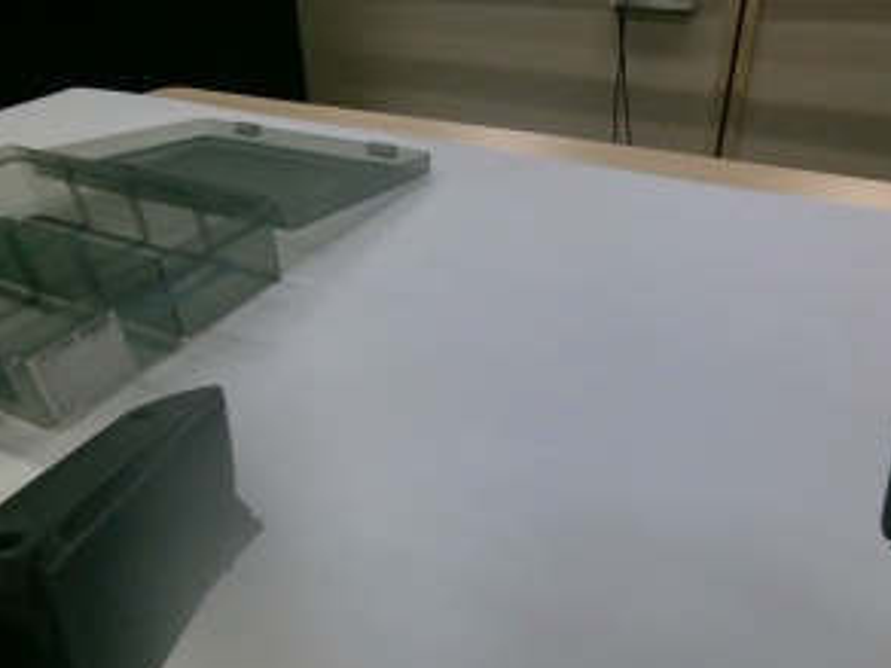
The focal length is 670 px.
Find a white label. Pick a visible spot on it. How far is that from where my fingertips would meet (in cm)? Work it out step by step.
Where the fingertips would meet: pixel (548, 403), depth ≈ 11.2 cm
White label: pixel (80, 367), depth ≈ 23.6 cm
Ahead = object depth − fingertip depth = 23.6 − 11.2 = 12.4 cm
Right of the fingertips ≈ -15.8 cm
Down from the fingertips ≈ -0.6 cm
Straight-line distance = √(ahead² + right² + down²) = √(12.4² + (-15.8)² + (-0.6)²) = 20.1 cm
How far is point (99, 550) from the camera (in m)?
0.061
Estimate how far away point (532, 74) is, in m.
1.534
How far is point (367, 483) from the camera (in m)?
0.215
